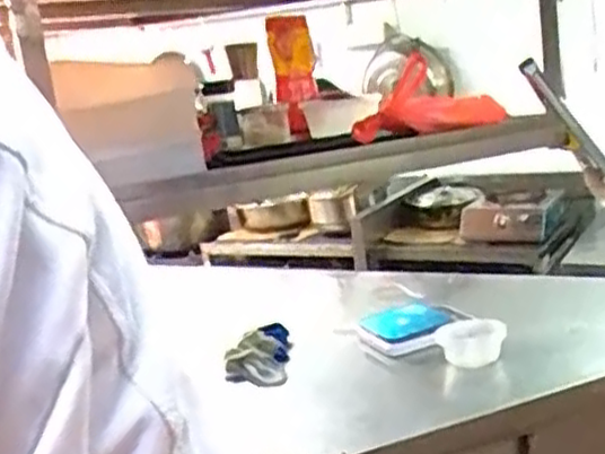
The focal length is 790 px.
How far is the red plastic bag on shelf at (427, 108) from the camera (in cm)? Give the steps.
Edge pixels: (351, 134), (506, 111)
Physical size ≈ 24.0 cm
Apparent size = √((506 - 351)² + (134 - 111)²) = 157 px
Depth = focal length × physical size / apparent size = 790 × 24.0 / 157 = 120.8 cm
